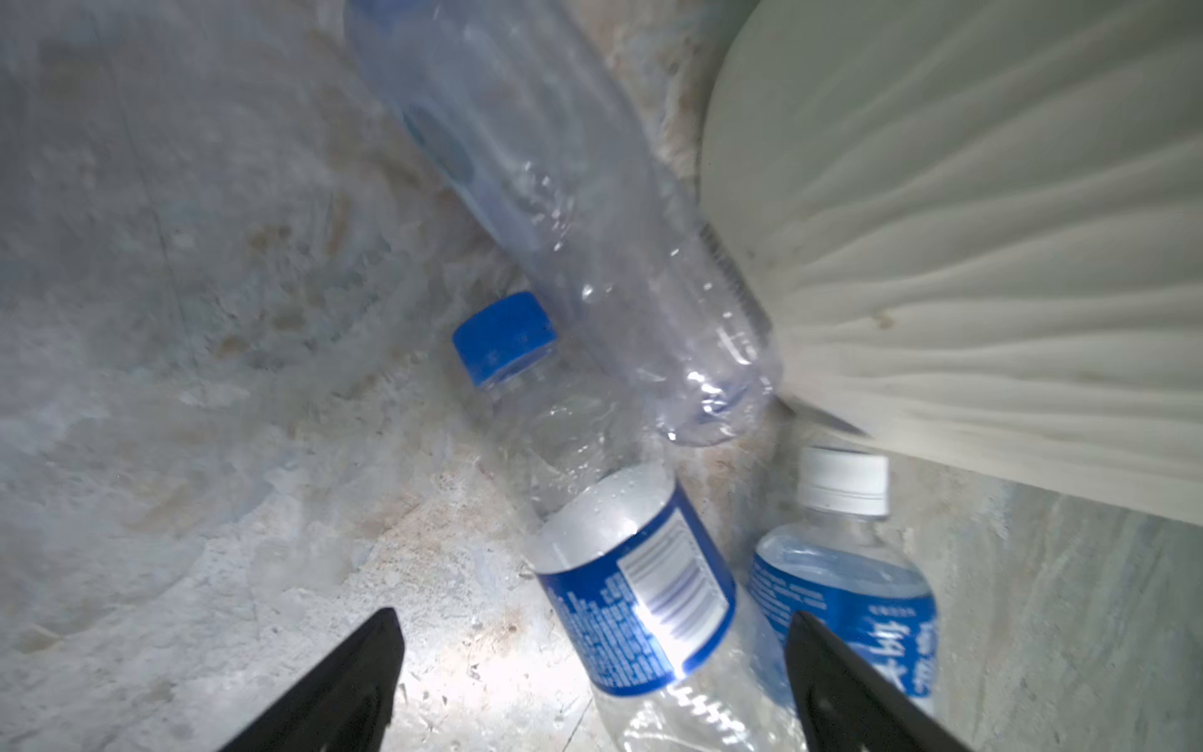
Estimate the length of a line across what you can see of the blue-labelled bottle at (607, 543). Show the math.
Actual size ≈ 4.9 cm
Edges: (537, 576), (691, 505)
Size in pixels = sqrt((691 - 537)^2 + (576 - 505)^2) = 170 px
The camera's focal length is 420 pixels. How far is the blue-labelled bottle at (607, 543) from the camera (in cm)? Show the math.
Distance = focal length * actual size / size in pixels = 420 * 4.9 / 170 = 12.1 cm
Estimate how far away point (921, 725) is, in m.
0.063
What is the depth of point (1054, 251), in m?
0.075
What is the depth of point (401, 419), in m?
0.148
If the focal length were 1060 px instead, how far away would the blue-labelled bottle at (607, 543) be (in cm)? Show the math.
Distance = focal length * actual size / size in pixels = 1060 * 4.9 / 170 = 30.6 cm
